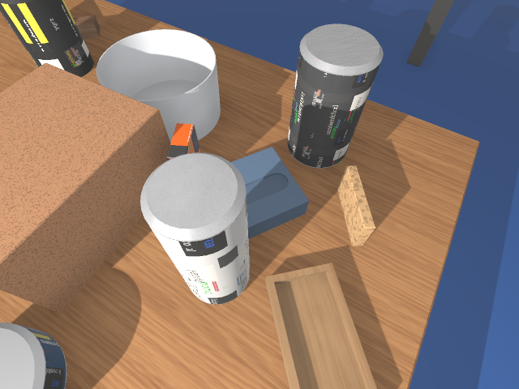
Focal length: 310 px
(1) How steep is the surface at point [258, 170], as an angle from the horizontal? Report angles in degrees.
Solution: about 0 degrees
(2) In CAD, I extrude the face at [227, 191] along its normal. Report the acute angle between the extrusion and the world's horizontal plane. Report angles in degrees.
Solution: about 90 degrees
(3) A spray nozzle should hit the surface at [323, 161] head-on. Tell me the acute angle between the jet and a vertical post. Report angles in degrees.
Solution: about 90 degrees
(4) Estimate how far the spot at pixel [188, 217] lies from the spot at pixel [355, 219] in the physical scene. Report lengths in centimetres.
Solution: about 17 centimetres
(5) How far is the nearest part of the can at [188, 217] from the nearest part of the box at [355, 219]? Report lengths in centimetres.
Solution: about 10 centimetres
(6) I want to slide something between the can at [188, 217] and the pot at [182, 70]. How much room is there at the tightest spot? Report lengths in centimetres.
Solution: about 13 centimetres
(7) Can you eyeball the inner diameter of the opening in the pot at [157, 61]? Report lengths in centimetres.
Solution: about 12 centimetres
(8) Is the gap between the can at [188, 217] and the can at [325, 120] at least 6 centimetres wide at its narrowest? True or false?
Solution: true
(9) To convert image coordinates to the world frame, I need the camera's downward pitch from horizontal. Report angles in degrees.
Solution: about 58 degrees
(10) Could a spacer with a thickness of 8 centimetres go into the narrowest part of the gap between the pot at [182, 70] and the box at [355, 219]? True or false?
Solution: true
